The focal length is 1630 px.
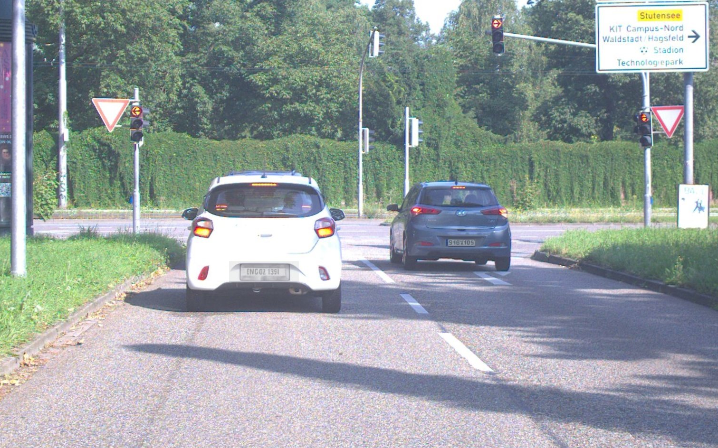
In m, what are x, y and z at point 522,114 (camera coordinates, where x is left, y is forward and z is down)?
(-7.87, 78.57, -5.27)

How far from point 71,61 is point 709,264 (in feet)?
169

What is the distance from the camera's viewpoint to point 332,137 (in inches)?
2744

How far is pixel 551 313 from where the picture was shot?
1810cm

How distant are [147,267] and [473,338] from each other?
29.6 ft

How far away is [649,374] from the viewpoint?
12609 millimetres

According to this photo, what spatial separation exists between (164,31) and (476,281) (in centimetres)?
4644

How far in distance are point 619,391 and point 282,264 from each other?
241 inches

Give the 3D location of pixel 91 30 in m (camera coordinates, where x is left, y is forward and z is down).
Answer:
(11.14, 67.64, -8.01)

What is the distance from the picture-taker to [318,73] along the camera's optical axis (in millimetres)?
71288

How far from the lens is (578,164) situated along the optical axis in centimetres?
7134

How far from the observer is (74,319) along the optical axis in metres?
15.4

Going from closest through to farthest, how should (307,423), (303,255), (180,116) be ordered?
(307,423), (303,255), (180,116)

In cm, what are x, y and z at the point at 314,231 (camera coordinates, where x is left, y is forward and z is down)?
(47, 1723, 8)

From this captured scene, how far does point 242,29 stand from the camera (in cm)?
7389

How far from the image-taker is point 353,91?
72.2m

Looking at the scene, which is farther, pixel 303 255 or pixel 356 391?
pixel 303 255

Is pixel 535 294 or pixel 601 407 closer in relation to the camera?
pixel 601 407

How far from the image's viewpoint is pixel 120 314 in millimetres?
17309

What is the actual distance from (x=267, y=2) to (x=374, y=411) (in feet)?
226

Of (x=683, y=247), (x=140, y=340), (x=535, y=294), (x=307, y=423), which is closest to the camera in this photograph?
(x=307, y=423)

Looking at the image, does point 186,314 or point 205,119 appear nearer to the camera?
point 186,314

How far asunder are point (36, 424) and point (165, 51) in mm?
58855
